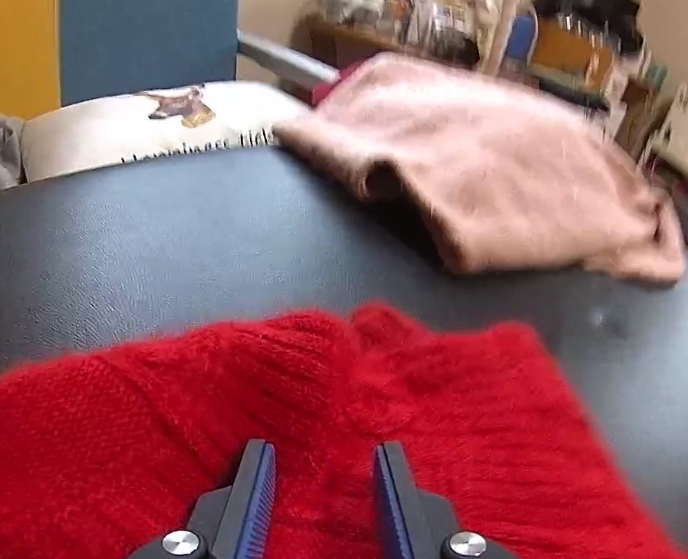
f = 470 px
Ranking pixel (577,2) and pixel (388,173) by depth, the farther comes out as pixel (577,2).
Ranking pixel (663,168) and pixel (483,221) by depth, the farther comes out as pixel (663,168).
Ranking pixel (423,512) and pixel (263,169) by depth, the farther comes out as pixel (263,169).
The distance separating pixel (577,2) and pixel (423,512) is roughly 2.665 m.
The camera is separated from pixel (152,63) by 0.801 m.
Pixel (663,168) and pixel (483,221) are 2.575 m apart.
distance from pixel (388,173) to pixel (263,169) is roughly 0.114 m
